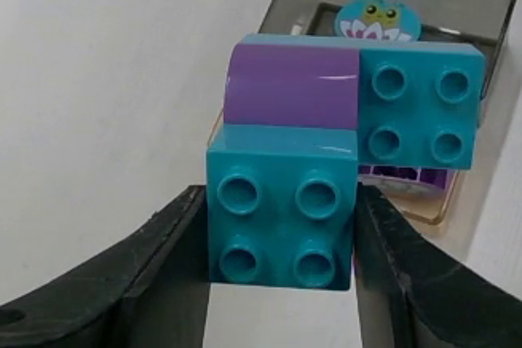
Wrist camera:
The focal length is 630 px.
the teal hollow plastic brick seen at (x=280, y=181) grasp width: 1.2 in
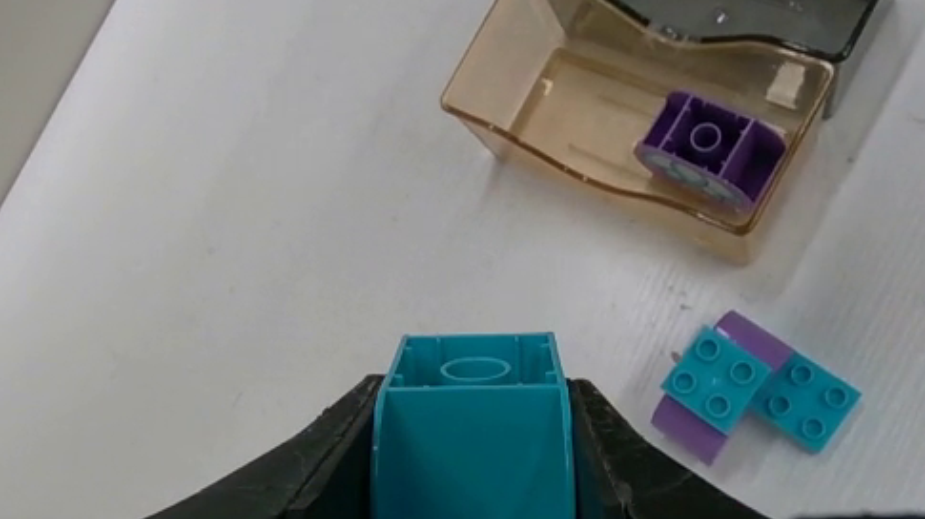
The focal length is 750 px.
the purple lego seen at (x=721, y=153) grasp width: 1.5 in
